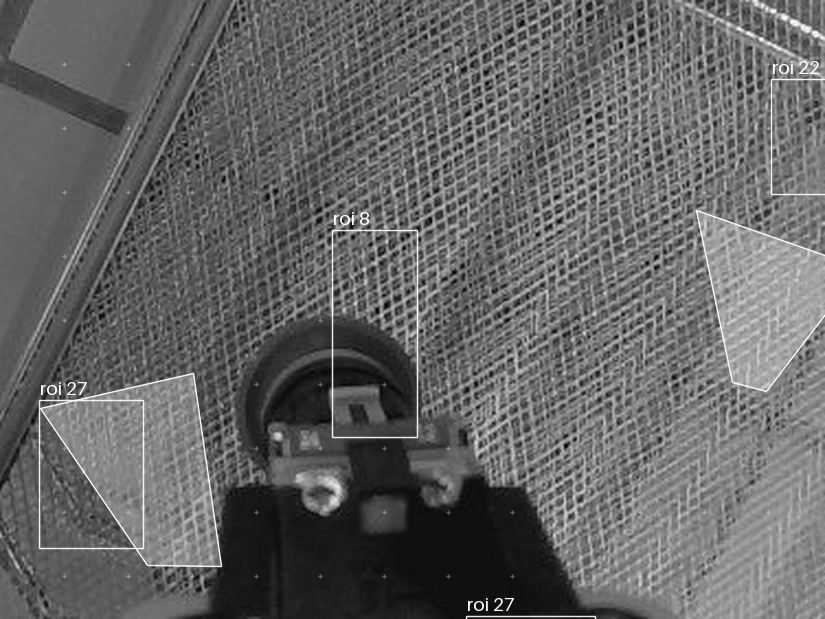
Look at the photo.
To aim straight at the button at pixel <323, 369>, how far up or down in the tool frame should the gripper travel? 1.6 centimetres up.
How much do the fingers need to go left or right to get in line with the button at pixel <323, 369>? 0.7 centimetres to the left.
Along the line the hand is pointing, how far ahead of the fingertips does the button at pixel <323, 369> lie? 4.4 centimetres.
